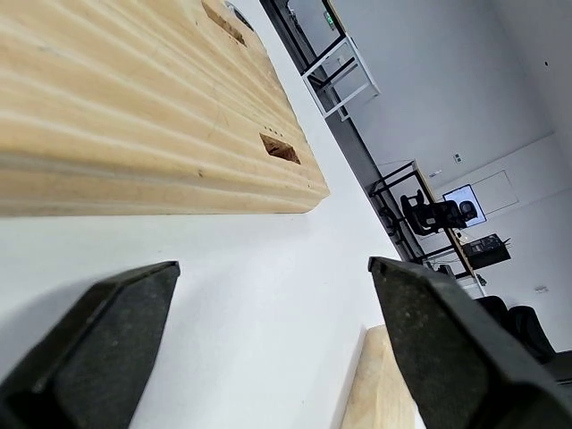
- the board located at x=134, y=107 camera distance (m): 0.078
- lens-to-point at x=277, y=207 distance (m): 0.165
- camera-nearest of the point at x=24, y=50 and the point at x=176, y=386: point at x=24, y=50
